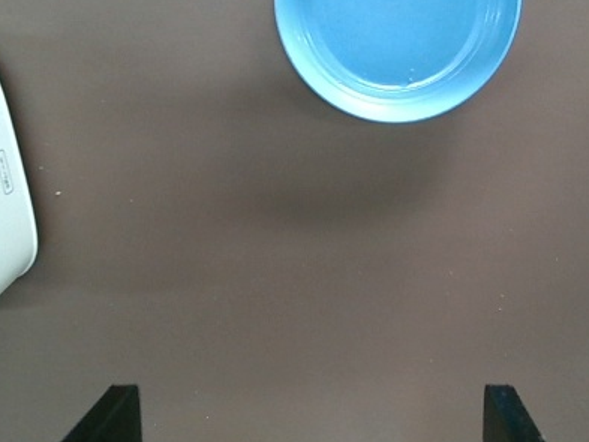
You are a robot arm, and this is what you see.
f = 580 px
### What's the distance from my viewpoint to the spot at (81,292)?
0.601 m

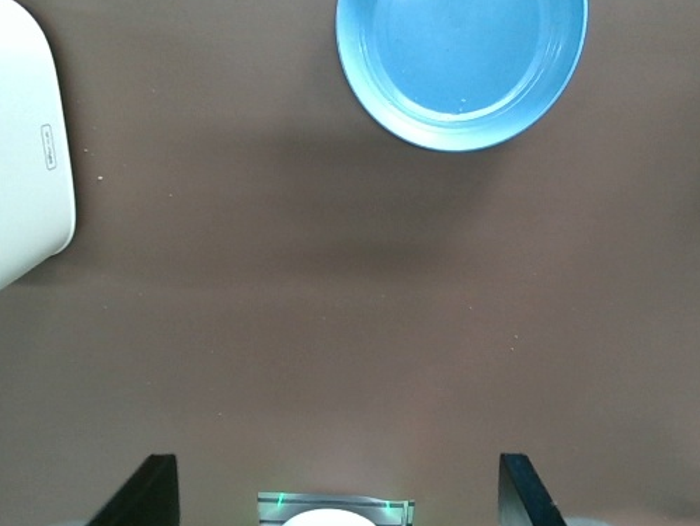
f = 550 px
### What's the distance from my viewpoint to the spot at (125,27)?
0.461 m

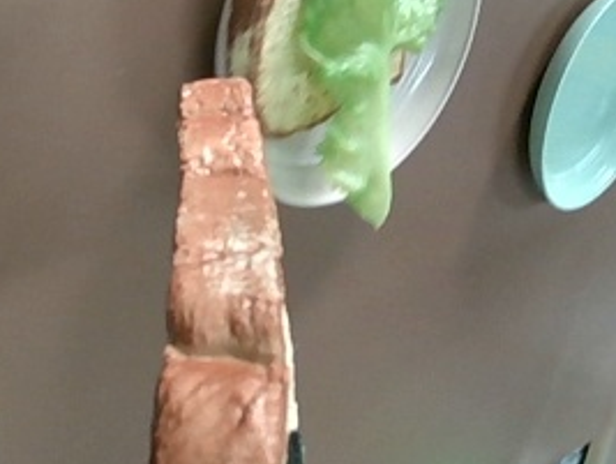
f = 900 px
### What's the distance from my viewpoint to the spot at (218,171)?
0.155 m

